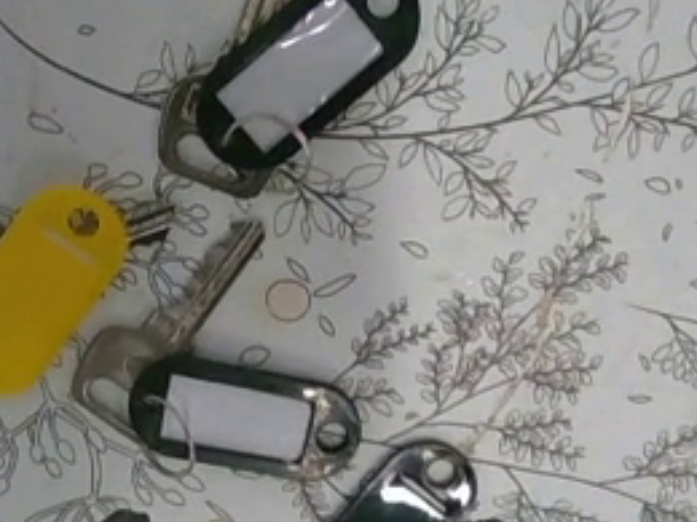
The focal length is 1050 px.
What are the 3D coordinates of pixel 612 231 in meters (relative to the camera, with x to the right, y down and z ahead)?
(0.053, -0.005, 0.214)

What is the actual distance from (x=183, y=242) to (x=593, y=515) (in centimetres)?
10.6

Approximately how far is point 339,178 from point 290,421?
51mm

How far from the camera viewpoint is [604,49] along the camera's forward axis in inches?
8.17

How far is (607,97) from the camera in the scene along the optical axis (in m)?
0.209

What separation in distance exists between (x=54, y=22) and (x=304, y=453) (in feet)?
0.320

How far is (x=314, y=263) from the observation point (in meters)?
0.212

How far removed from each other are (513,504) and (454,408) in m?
0.026

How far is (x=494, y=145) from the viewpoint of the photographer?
0.210 metres

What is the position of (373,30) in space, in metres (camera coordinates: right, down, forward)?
(0.005, -0.043, 0.203)

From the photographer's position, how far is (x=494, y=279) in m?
0.214

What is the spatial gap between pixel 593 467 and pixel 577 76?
8.1 centimetres

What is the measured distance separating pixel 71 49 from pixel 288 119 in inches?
1.70

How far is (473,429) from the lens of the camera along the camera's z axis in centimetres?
22.0

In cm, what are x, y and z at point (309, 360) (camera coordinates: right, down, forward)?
(-0.8, 2.1, 21.6)

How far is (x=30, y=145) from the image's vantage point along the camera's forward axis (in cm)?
20.6

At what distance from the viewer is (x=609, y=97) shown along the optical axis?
8.23 inches

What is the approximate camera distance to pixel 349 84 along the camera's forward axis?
0.203 m
